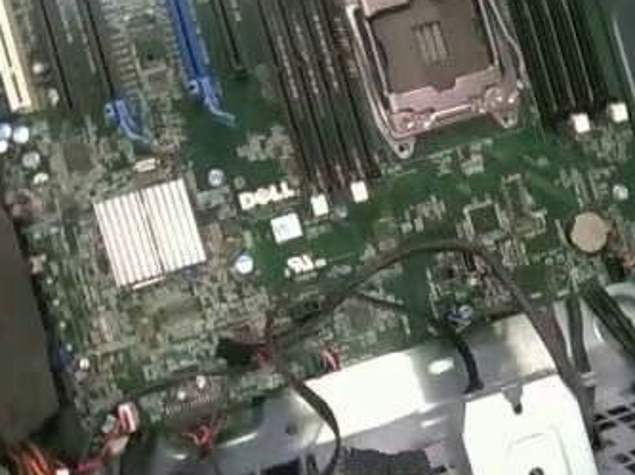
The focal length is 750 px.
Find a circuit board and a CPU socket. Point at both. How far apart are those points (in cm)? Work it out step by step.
Circuit board: pixel (161, 25), depth ≈ 36.8 cm
CPU socket: pixel (435, 50), depth ≈ 37.8 cm
Gap across the image ≈ 13.6 cm
Depth gap = 37.8 - 36.8 = 1.0 cm
Total distance = sqrt(gap across the image^2 + depth gap^2) = sqrt(13.6^2 + 1.0^2) = 13.6 cm
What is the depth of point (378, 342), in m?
0.38
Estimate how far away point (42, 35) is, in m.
0.36
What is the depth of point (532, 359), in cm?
38.7
